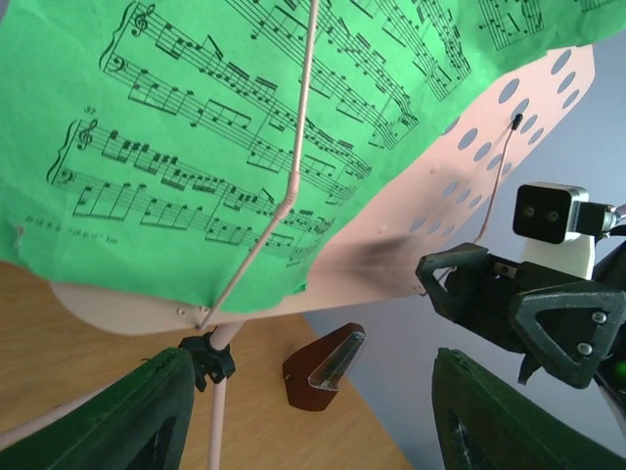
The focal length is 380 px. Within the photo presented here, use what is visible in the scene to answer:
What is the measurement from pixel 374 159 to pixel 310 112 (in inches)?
2.23

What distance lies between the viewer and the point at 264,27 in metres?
0.13

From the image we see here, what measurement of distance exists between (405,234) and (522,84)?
0.499ft

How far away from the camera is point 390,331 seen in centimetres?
91.2

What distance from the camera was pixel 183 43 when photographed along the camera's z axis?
4.69 inches

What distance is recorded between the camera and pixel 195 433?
0.61 m

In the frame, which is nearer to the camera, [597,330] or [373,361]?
[597,330]

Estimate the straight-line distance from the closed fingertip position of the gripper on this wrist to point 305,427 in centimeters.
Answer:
73.6

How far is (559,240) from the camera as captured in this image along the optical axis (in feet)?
0.92

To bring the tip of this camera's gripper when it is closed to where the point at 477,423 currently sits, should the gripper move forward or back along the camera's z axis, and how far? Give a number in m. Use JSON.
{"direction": "back", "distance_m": 0.027}

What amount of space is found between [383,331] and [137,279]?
83.8 centimetres

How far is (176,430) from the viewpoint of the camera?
8.5cm

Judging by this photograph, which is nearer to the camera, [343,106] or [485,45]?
[343,106]

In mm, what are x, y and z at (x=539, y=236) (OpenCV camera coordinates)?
(178, 3, 295)

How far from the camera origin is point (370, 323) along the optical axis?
37.19 inches

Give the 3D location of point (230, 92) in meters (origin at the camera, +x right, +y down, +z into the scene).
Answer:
(-0.028, -0.050, 0.136)

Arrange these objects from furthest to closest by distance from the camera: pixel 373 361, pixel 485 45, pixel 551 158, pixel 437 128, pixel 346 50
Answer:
pixel 373 361, pixel 551 158, pixel 437 128, pixel 485 45, pixel 346 50

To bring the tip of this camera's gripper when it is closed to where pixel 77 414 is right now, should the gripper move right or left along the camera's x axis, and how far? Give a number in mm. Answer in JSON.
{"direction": "left", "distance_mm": 38}

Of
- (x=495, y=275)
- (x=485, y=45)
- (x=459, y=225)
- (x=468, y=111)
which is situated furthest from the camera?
(x=459, y=225)

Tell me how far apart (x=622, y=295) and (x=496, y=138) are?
0.504ft

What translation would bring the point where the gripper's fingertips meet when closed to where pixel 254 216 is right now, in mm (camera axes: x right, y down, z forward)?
(-25, -41, 75)

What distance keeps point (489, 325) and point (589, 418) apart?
1.979 feet

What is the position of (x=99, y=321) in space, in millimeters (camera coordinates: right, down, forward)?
(-85, 36, 153)

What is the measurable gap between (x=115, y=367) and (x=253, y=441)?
0.861 ft

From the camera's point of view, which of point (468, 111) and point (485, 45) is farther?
point (468, 111)

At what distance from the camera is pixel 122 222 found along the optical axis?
5.43 inches

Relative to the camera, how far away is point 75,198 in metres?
0.12
